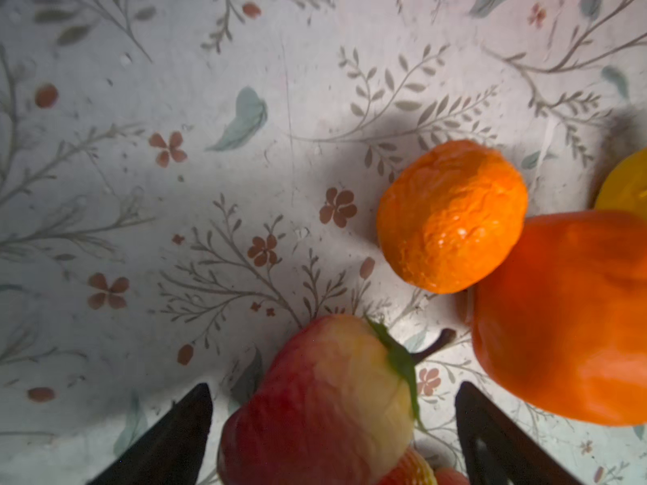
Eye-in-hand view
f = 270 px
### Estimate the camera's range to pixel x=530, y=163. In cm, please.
Looks like 13.7 cm.

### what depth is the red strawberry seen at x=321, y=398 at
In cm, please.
It's 7.9 cm away.

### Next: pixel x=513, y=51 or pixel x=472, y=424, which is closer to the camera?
It looks like pixel x=472, y=424 is nearer.

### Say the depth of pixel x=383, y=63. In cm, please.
Somewhere near 11.6 cm.

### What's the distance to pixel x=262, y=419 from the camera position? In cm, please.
It's roughly 8.3 cm from the lens.

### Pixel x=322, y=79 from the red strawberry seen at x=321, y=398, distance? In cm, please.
About 11.0 cm, straight-line.

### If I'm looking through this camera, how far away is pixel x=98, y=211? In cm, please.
About 10.1 cm.

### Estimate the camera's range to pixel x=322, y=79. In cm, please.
Its depth is about 11.1 cm.

